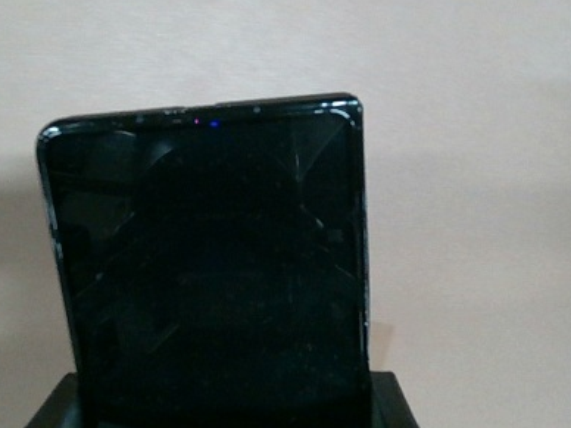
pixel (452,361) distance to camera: 27.6 centimeters
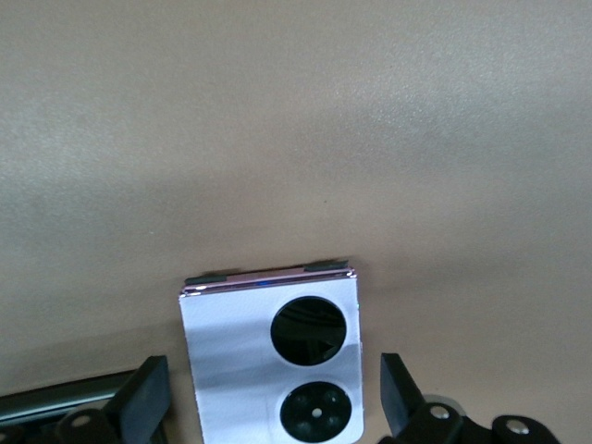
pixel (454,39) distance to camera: 14.7 centimeters
